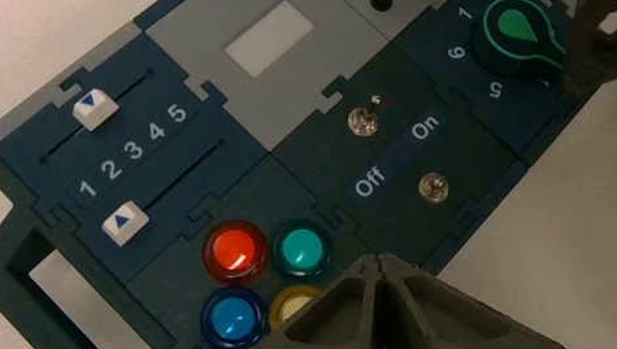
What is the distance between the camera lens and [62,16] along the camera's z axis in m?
0.408

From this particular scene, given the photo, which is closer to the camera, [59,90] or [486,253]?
[59,90]

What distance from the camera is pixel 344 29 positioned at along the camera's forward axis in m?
0.326

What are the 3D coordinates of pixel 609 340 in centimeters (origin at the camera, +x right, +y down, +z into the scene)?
(20.9, 11.5, 37.5)

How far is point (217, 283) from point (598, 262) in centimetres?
27.4

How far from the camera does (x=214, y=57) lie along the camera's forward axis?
1.032 feet

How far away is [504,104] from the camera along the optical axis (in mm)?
319

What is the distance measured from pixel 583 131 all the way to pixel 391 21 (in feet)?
0.630

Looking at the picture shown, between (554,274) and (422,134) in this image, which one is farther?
(554,274)

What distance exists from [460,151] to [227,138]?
128 millimetres

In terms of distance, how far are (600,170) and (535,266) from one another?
9.4cm

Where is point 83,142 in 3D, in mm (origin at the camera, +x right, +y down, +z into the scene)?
(-114, -17, 295)

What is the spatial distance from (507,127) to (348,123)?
0.092 m

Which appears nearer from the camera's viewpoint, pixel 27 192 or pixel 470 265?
pixel 27 192

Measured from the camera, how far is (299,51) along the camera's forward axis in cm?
32.0

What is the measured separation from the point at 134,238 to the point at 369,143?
0.131 metres

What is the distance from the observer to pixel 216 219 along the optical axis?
0.289 metres

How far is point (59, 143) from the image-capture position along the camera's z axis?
294 millimetres

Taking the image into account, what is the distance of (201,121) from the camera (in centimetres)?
30.3

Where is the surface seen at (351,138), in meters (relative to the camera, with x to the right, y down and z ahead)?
(0.024, -0.020, 0.307)

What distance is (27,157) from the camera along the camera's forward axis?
0.954 ft
